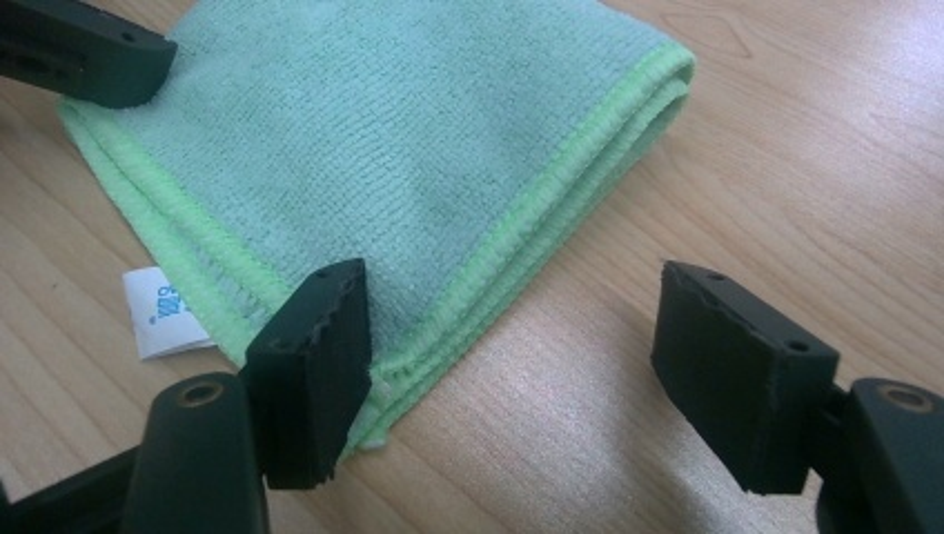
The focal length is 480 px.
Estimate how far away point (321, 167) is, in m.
0.099
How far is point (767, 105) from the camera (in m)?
0.140
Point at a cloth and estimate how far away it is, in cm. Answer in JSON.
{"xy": [408, 134], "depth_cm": 9.9}
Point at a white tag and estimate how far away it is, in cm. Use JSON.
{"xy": [168, 330], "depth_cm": 10.2}
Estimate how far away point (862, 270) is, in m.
0.117
